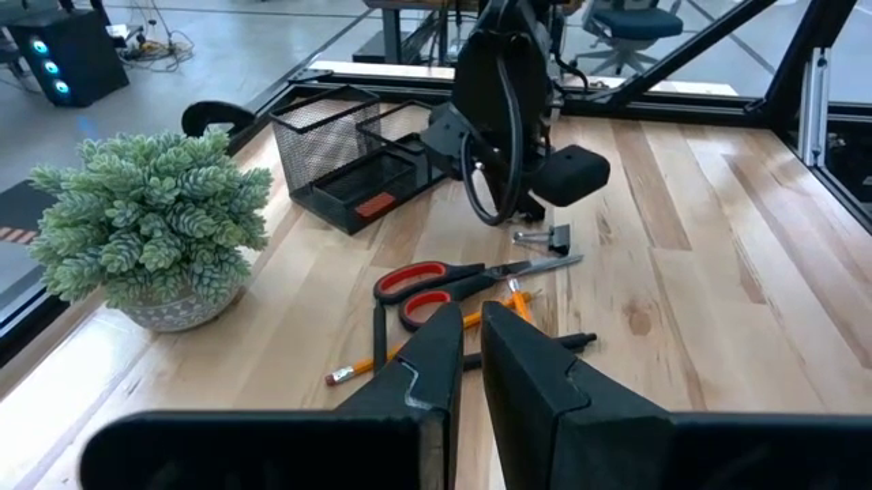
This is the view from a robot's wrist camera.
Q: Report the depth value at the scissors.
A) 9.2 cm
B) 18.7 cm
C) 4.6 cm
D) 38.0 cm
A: D)
